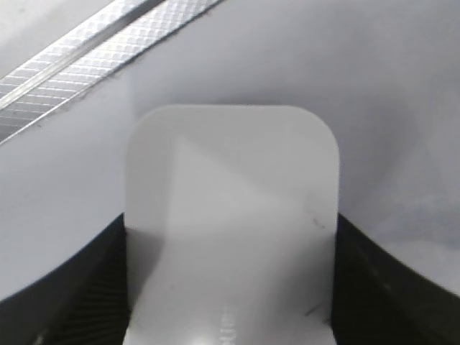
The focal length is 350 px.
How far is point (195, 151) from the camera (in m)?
0.10
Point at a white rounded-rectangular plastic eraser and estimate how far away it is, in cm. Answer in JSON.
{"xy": [232, 185], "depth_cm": 9.8}
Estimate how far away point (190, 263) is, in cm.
10.0
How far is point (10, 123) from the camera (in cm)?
12.4
